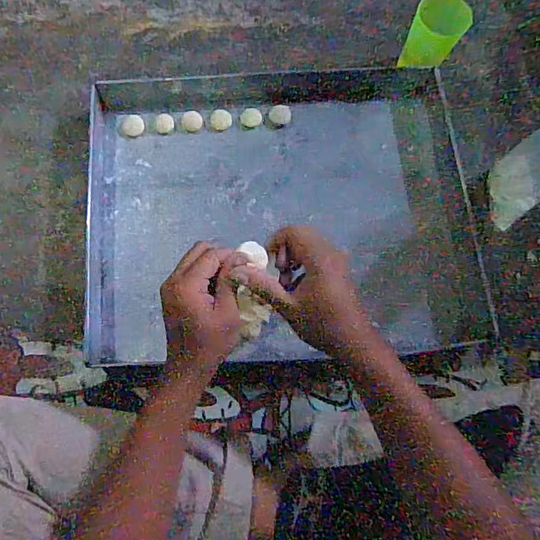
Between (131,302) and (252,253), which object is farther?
(131,302)

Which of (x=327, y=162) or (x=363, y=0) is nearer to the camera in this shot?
(x=327, y=162)

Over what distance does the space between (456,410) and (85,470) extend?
380mm

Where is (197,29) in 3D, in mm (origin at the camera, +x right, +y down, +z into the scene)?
(-121, -395, 735)

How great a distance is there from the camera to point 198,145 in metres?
0.674

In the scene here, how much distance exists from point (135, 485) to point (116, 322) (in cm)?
23.2

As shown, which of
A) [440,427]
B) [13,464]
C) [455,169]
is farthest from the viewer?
[455,169]

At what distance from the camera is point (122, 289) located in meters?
0.602

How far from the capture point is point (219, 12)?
74.9 centimetres

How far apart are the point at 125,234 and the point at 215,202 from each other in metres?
0.138

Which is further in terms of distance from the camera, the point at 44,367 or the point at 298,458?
the point at 44,367

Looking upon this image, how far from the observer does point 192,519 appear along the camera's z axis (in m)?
0.413

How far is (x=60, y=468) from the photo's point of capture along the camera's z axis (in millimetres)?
407

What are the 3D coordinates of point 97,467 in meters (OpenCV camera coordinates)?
(-0.169, 0.193, 0.419)

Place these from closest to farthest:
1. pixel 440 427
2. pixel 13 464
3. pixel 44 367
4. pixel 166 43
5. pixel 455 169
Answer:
pixel 13 464
pixel 440 427
pixel 44 367
pixel 455 169
pixel 166 43

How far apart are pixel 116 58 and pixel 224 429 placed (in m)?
0.592

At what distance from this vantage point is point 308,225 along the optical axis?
65.4 centimetres

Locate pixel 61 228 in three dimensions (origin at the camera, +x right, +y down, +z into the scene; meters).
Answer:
(-0.301, -0.060, 0.624)

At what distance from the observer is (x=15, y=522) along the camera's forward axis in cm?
37.1

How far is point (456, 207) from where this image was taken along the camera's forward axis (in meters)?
0.633

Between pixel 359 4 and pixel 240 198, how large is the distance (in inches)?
15.57

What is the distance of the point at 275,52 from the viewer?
718mm

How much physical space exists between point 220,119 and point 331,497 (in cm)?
53.5
